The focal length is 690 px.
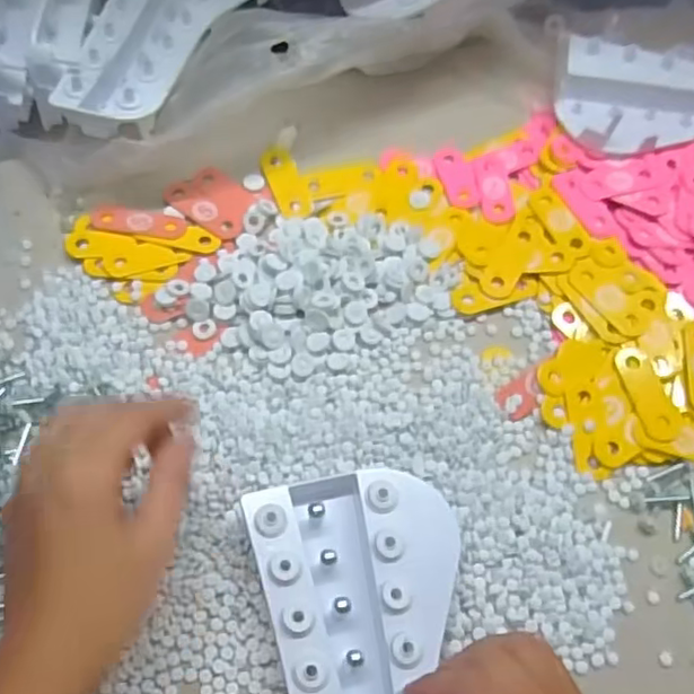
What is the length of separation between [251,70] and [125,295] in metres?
0.17

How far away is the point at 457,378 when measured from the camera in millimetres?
466

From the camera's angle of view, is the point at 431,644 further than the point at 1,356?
No

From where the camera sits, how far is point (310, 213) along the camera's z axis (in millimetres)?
514

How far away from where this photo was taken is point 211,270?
479 mm

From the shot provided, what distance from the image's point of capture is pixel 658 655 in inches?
15.68

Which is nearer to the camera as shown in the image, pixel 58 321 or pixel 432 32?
pixel 58 321

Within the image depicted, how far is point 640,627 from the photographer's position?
1.330ft

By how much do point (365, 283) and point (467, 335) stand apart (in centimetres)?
7.9

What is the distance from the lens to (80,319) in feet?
1.50

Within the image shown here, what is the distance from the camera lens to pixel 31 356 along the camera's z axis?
1.453 feet

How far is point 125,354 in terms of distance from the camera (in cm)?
45.0

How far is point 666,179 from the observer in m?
0.55

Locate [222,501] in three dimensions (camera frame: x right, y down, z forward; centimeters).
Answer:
(-7.6, 9.5, 41.0)

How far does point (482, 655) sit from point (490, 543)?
0.09 m

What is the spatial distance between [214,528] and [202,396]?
8.7 centimetres

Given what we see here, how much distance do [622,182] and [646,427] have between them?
19.3cm

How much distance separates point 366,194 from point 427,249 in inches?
2.54

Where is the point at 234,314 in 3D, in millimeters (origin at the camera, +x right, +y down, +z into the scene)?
(-78, -21, 470)

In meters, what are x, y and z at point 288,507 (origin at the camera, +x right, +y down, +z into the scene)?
(-0.034, 0.092, 0.385)

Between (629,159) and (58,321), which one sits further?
(629,159)

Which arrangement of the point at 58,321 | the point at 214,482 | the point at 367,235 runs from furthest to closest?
the point at 367,235 → the point at 58,321 → the point at 214,482

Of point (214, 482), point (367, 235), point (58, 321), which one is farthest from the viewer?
point (367, 235)
